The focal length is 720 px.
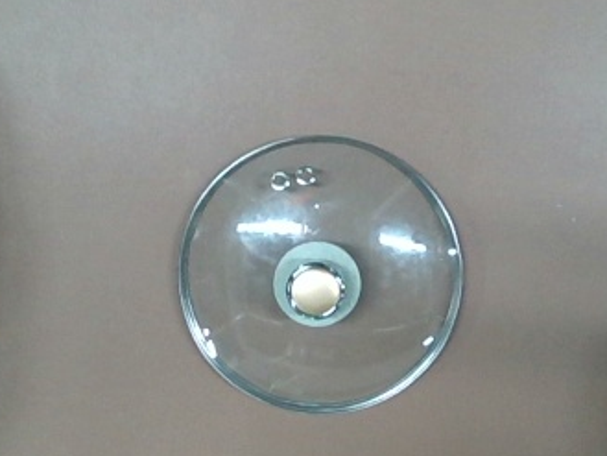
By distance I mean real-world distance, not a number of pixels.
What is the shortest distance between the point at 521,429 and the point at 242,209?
0.311 m

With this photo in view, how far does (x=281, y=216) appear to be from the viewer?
1.992 ft

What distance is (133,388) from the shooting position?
2.078 ft

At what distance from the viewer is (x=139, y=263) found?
0.618 meters

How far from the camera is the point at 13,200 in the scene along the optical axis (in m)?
0.614

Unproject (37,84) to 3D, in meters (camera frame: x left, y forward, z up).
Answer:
(0.223, 0.600, 0.121)

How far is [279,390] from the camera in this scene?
62.7 cm

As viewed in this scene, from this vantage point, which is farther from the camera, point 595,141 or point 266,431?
point 266,431

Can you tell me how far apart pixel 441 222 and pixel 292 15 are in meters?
0.211

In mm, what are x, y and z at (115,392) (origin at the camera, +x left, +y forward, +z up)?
(168, 634, -146)

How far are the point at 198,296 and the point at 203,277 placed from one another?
17mm

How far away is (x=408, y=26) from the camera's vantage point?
584 millimetres

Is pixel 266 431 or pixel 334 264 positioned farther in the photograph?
pixel 266 431

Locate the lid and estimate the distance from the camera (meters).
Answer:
[392,231], 0.606 meters

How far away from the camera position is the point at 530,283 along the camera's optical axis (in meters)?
0.608

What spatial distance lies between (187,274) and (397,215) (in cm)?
18.7

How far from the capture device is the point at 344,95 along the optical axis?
59.3cm
